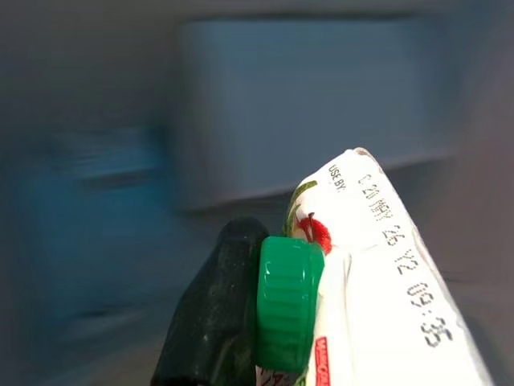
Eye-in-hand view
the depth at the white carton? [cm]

That's 6.4 centimetres.

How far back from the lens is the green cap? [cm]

It's about 6.4 centimetres away.

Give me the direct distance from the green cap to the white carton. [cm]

Looks like 1.9 centimetres.

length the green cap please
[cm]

It's 2.7 centimetres long.

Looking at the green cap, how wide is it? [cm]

It measures about 1.2 centimetres.

